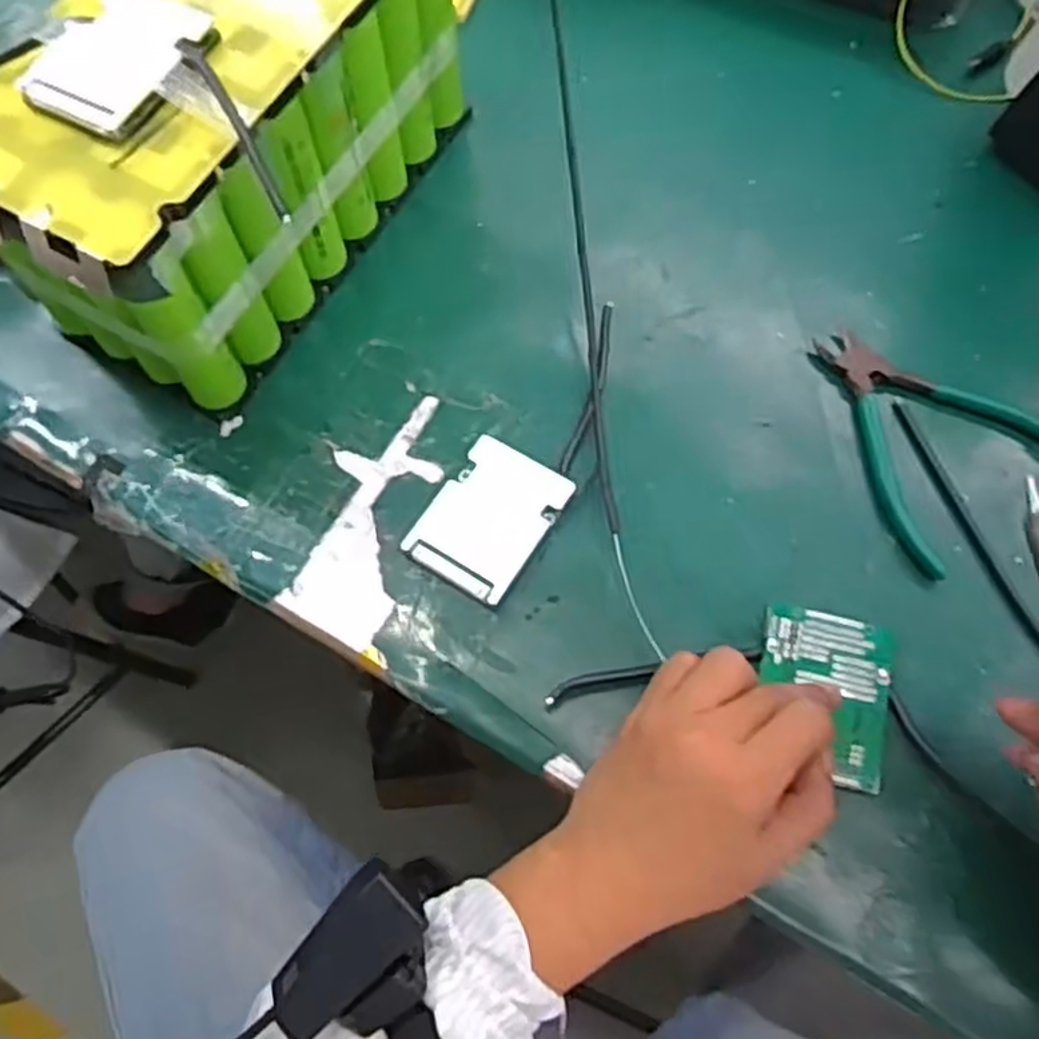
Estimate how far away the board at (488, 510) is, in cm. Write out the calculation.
Endpoints: (528, 456), (444, 580)
True size ≈ 8.0 cm
Size in pixels = √((528 − 444)² + (580 − 456)²) = 150 px
Focal length ≈ 900 px
Distance = focal length × true size ÷ size in pixels = 900 × 8.0 ÷ 150 = 48.0 cm
